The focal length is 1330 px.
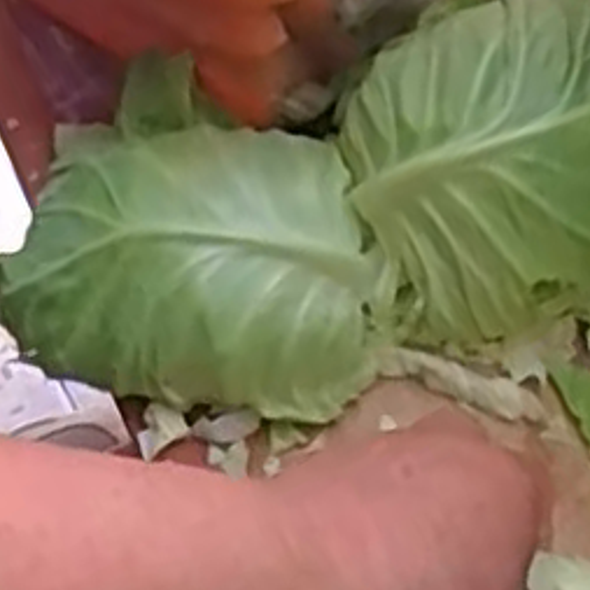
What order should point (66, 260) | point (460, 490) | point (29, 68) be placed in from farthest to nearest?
point (29, 68), point (66, 260), point (460, 490)

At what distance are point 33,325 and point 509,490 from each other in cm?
20.7

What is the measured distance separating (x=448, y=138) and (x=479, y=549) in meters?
0.173

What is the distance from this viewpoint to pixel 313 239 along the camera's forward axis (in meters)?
0.483

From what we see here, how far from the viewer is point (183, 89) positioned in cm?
52.1

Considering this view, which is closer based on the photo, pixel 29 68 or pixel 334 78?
pixel 334 78

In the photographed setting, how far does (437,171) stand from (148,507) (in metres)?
0.208

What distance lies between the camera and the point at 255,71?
0.502 m

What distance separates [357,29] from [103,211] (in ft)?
0.400

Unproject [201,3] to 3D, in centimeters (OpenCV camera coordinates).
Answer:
(-3.3, -10.5, 48.4)

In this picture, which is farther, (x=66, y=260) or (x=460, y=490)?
(x=66, y=260)

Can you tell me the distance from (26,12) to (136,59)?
8.5 cm

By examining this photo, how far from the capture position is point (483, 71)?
465 mm

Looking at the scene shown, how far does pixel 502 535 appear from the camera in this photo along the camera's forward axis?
34.8 cm

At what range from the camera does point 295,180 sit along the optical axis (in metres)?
0.488

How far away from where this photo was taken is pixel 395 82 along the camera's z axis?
47.9cm

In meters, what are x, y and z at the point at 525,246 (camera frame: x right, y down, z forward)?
(0.080, -0.017, 0.460)

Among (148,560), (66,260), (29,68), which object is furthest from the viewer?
(29,68)

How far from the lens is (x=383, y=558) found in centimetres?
32.4

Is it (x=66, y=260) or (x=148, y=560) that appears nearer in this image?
(x=148, y=560)

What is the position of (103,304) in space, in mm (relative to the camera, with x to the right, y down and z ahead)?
(-68, 3, 474)

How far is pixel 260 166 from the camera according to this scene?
1.594 feet

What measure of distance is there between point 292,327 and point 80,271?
0.079 m
